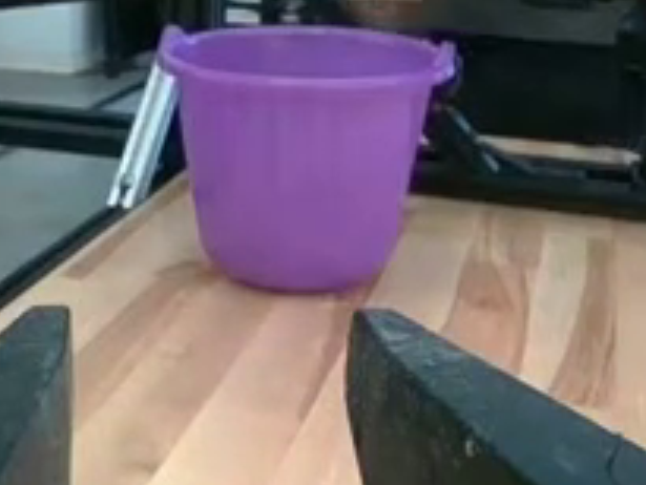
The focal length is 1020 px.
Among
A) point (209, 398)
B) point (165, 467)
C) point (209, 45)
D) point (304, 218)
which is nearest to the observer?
point (165, 467)

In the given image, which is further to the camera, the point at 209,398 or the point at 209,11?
the point at 209,11

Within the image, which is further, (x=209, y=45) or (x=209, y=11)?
(x=209, y=11)

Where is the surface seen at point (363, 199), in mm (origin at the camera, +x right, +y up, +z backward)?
(20, 24, -576)

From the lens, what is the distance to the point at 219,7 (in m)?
0.807

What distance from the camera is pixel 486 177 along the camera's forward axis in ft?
2.570

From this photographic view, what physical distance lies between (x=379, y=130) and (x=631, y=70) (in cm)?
27.9

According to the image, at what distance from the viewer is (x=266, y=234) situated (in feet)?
1.904

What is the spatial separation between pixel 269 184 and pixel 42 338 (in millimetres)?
469

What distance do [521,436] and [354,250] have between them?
516 mm

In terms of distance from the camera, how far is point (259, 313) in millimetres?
566

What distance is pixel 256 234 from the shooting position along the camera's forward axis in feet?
1.912

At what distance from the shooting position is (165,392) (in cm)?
47.4

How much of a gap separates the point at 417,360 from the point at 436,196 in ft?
2.286

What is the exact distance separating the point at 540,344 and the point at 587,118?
475mm

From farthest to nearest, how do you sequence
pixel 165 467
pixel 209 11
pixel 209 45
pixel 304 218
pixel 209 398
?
pixel 209 11, pixel 209 45, pixel 304 218, pixel 209 398, pixel 165 467

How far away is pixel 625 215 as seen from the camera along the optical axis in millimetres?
754

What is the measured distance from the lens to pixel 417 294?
603 millimetres

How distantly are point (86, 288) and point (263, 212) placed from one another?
0.366ft

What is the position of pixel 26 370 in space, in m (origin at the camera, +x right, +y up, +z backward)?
(-0.026, -0.011, -0.086)

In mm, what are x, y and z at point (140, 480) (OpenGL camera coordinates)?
(-74, -95, -409)

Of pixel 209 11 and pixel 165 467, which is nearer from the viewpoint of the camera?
pixel 165 467

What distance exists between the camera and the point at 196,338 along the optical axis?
0.530m
